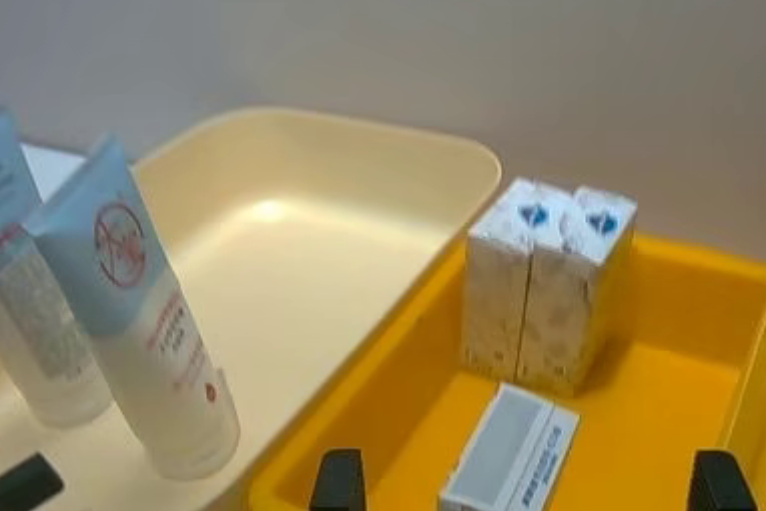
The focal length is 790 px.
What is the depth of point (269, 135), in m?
0.597
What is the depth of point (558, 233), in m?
0.394
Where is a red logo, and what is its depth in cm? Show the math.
Location: (119, 233)
Opposite edges: (120, 203), (120, 287)
Size in pixels = 287 - 203 = 84 px
Real size ≈ 3.8 cm
Distance = focal length · real size / size in pixels = 790 · 3.8 / 84 = 35.7 cm
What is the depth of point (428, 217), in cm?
57.6
